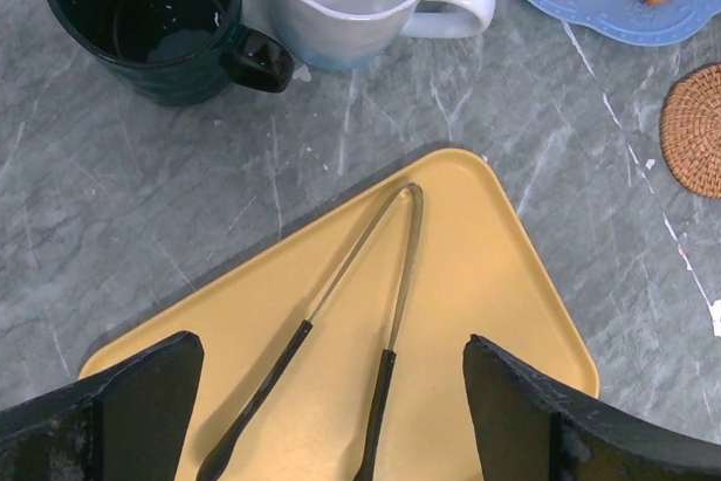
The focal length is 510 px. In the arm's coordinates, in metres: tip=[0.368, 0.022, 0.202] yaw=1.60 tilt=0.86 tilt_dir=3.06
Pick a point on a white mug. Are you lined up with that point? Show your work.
White mug: pixel (335, 32)
Spot straight below the gripper: (304, 300)
Offset right in the image ≈ 0.012 m
Offset up in the image ≈ 0.145 m
Image right, in the arm's axes = (cos(yaw), sin(yaw)) = (cos(1.60), sin(1.60)) = (-0.029, 1.000)
Image up, in the arm's axes = (-sin(yaw), cos(yaw)) = (-1.000, -0.029)
Move = offset right × image right + offset up × image up = 0.012 × (-0.029, 1.000) + 0.145 × (-1.000, -0.029) = (-0.145, 0.008) m
Goal = tip + move = (0.368, 0.022) + (-0.145, 0.008) = (0.223, 0.030) m
Length of the move = √((-0.145)² + 0.008²) = 0.145 m
Lined up (within 0.02 m)? 0.145 ≥ 0.02, so no
